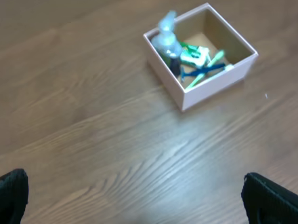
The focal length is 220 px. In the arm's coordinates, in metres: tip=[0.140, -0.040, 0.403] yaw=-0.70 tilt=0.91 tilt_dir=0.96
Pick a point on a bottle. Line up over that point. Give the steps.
Bottle: at (166, 41)
Going straight down, the gripper lands at: (158, 202)
Offset right in the picture ≈ 0.032 m
Offset up in the picture ≈ 0.320 m
Picture right, in the arm's axes = (cos(yaw), sin(yaw)) = (cos(-0.70), sin(-0.70)) = (0.765, -0.644)
Picture up, in the arm's axes = (-sin(yaw), cos(yaw)) = (0.644, 0.765)
Move = offset right * picture right + offset up * picture up = 0.032 * (0.765, -0.644) + 0.320 * (0.644, 0.765) = (0.231, 0.224) m
New position = tip + move = (0.140, -0.040) + (0.231, 0.224) = (0.371, 0.184) m
Distance to move = sqrt(0.231^2 + 0.224^2) = 0.322 m
Already lined up (within 0.02 m)? 0.322 >= 0.02, so no
